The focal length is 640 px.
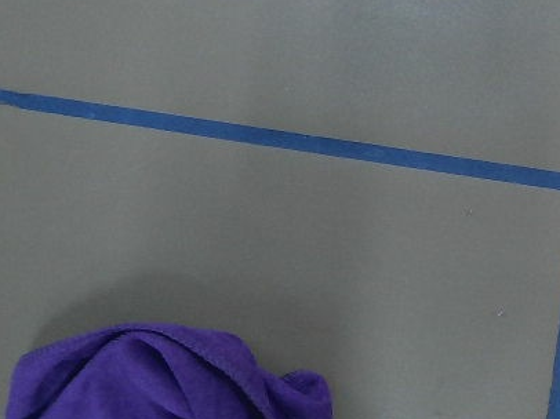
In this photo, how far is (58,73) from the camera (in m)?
0.391

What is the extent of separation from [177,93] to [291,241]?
11.1cm

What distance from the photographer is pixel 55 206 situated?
0.388 m

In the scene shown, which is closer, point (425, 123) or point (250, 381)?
point (250, 381)

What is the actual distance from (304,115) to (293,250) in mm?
78

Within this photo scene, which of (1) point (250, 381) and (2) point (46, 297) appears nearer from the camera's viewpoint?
(1) point (250, 381)

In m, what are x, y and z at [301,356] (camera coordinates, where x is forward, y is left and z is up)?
(0.366, -0.012, -0.084)

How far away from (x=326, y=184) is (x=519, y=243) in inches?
4.47

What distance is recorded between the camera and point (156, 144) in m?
0.381

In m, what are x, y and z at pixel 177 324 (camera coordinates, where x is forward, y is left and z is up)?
(0.349, 0.055, -0.062)

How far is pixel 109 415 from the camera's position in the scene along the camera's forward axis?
0.352 meters

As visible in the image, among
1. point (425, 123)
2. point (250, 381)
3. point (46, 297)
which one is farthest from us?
point (46, 297)

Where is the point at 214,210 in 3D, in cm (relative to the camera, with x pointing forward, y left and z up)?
(37.4, 3.8, 0.0)

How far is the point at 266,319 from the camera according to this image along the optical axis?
1.210 feet

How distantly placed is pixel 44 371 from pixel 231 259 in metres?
0.113

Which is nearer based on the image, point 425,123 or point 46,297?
point 425,123

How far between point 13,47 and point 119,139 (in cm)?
8.7

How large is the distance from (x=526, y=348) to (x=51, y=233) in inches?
11.05

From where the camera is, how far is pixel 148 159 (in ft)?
1.250

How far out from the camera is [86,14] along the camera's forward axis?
39.1 cm

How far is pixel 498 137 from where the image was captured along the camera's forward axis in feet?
1.155

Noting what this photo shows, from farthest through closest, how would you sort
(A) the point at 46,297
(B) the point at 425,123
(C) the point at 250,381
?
1. (A) the point at 46,297
2. (B) the point at 425,123
3. (C) the point at 250,381

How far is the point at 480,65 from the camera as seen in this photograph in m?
0.355
